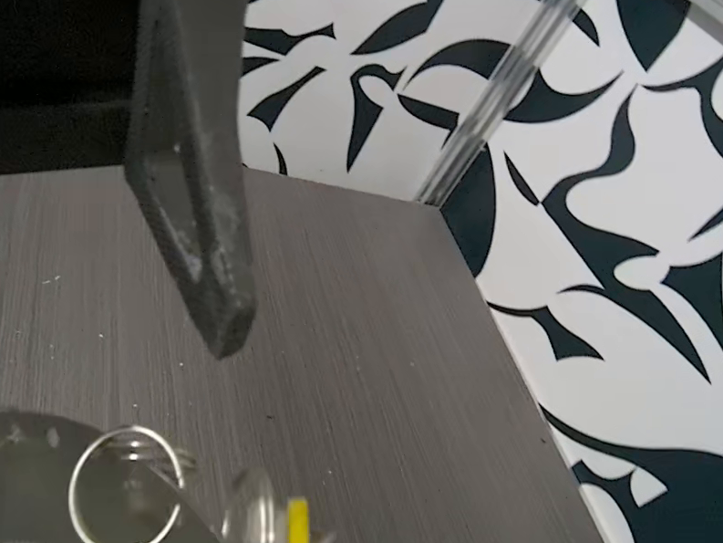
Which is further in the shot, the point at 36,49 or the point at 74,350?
the point at 74,350

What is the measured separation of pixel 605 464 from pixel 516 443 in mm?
101

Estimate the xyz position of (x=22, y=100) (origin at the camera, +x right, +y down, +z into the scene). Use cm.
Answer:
(-8.0, -3.7, 13.3)

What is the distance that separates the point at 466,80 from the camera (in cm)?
87.0

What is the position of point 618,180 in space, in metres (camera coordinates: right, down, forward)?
(0.286, -0.099, 0.735)

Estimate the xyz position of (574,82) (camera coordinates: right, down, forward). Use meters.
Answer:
(0.263, -0.225, 0.801)

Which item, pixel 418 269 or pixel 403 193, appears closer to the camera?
pixel 418 269

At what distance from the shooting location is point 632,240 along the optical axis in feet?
2.335

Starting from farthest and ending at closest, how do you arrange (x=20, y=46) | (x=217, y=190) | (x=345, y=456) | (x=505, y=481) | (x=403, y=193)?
(x=403, y=193) > (x=505, y=481) > (x=345, y=456) > (x=20, y=46) > (x=217, y=190)

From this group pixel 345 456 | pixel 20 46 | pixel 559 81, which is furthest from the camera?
pixel 559 81

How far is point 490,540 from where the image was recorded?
0.584m

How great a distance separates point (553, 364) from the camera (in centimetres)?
77.8

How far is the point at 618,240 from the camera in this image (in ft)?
2.387

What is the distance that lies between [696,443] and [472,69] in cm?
49.8

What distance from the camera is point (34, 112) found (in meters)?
0.134

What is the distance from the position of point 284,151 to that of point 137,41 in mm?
730

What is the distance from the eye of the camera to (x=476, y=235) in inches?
36.03

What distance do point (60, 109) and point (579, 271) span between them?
0.707m

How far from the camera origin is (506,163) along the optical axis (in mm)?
882

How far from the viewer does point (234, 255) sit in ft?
0.334

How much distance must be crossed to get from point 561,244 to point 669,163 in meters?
0.151

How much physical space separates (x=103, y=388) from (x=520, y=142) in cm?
62.7

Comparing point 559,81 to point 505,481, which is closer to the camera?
point 505,481
